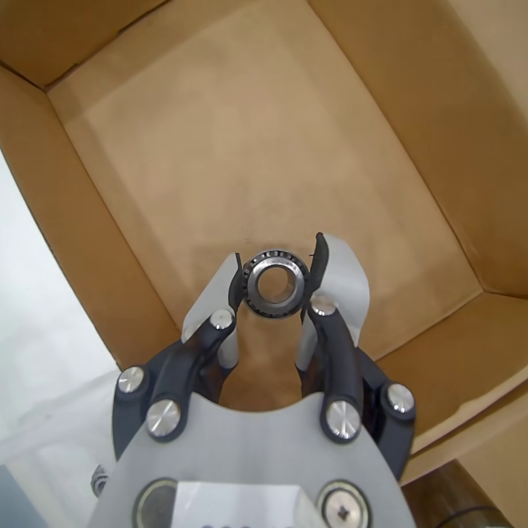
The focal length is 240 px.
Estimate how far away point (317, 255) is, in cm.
11.2
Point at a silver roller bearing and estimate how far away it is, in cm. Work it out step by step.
Location: (277, 305)
Edge pixels: (274, 318), (276, 249)
Span in the image = √((276 - 274)² + (318 - 249)²) = 69 px
Actual span ≈ 3.7 cm
Depth = focal length · actual span / span in the image = 240 · 3.7 / 69 = 12.9 cm
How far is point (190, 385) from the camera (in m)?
0.067
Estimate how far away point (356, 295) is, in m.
0.090
